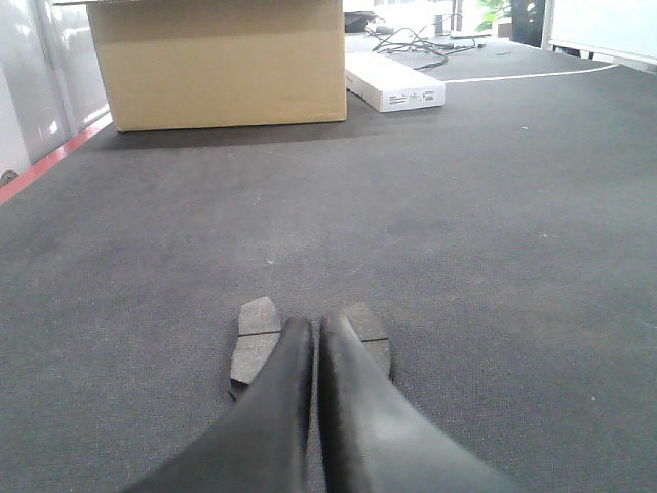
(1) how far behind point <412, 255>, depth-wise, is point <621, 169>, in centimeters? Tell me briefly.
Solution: 17.6 centimetres farther.
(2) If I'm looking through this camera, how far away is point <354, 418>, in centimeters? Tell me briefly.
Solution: About 7.8 centimetres from the camera.
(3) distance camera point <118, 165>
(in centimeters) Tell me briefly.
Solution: It's roughly 80.3 centimetres from the lens.
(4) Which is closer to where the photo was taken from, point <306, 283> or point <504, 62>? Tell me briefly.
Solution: Point <306, 283> sits closer.
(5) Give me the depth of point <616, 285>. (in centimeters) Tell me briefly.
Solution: Roughly 42.7 centimetres.
